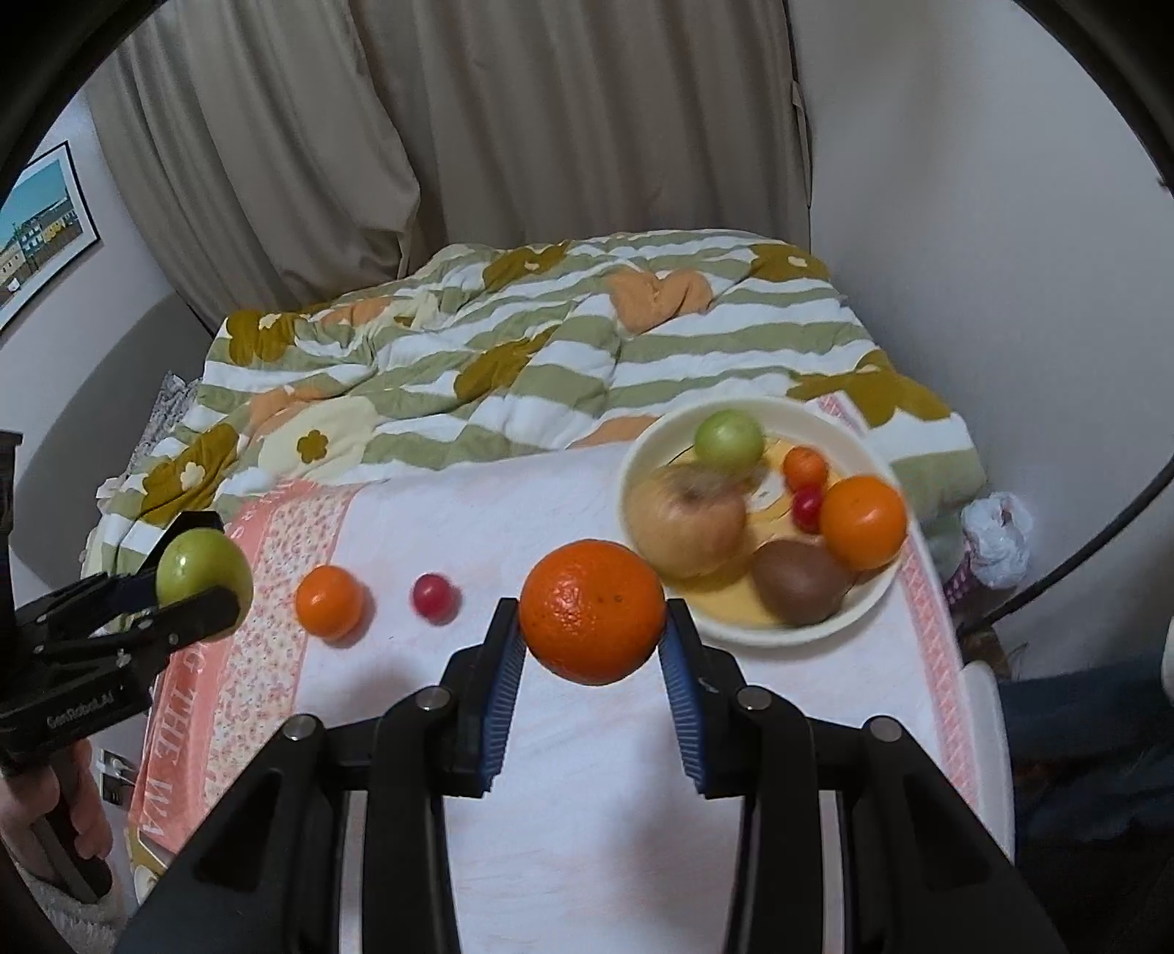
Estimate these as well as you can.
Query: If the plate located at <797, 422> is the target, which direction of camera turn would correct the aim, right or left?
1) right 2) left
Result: 1) right
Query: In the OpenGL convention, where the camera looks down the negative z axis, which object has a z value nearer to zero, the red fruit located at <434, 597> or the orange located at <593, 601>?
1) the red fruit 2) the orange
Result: 2) the orange
